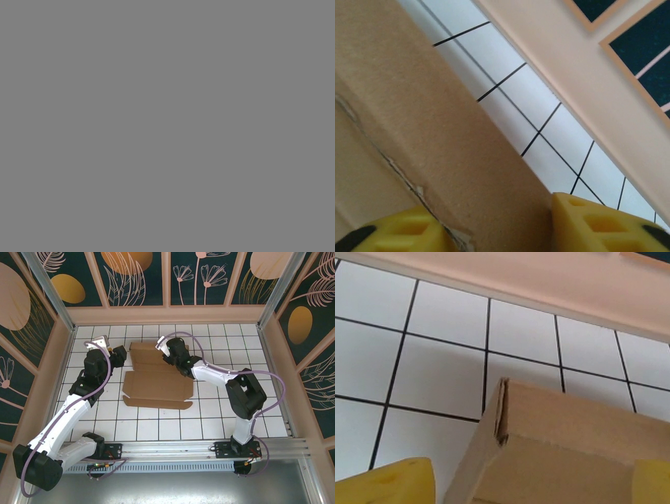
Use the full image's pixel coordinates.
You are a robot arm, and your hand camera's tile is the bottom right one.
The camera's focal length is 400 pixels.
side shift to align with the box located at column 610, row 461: 5.1 centimeters to the right
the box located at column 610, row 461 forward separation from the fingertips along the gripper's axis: 12.3 centimeters
